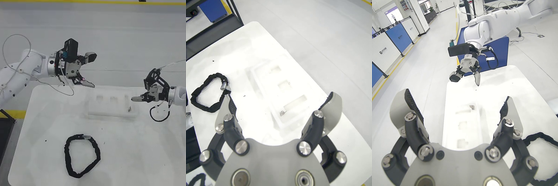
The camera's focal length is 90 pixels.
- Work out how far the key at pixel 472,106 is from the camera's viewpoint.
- 55 cm
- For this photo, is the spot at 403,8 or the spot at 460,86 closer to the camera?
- the spot at 460,86
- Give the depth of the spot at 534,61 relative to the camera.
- 161 cm
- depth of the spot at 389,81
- 249 cm
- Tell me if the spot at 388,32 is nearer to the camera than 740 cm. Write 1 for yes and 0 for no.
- 1
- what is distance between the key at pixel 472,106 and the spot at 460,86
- 26 cm
